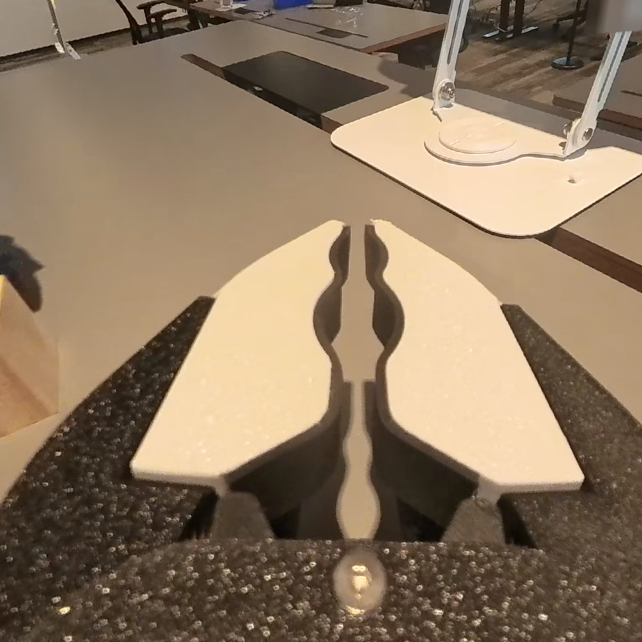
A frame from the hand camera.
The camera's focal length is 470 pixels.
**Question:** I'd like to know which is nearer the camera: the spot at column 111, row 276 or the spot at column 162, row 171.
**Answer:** the spot at column 111, row 276

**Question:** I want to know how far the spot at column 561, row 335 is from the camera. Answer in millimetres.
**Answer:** ~218 mm

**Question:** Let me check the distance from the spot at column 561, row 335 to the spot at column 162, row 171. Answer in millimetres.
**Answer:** ~346 mm

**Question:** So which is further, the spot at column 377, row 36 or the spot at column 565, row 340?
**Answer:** the spot at column 377, row 36

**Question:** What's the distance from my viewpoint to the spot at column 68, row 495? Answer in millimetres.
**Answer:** ~66 mm

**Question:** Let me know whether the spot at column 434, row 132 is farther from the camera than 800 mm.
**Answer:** nope

